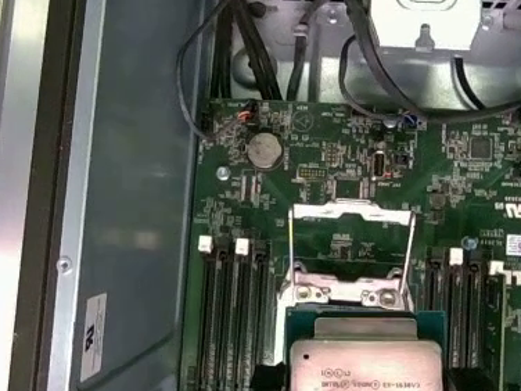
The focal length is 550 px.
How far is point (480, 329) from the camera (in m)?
0.297
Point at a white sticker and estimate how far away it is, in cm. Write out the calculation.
Pixel: (96, 308)
Edge pixels: (90, 375), (96, 295)
Apparent size = sqrt((96 - 90)**2 + (375 - 295)**2) = 80 px
Actual size ~ 3.0 cm
Distance from the camera = focal length * actual size / apparent size = 550 * 3.0 / 80 = 20.6 cm
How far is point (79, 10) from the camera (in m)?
0.174
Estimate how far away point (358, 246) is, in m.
0.310
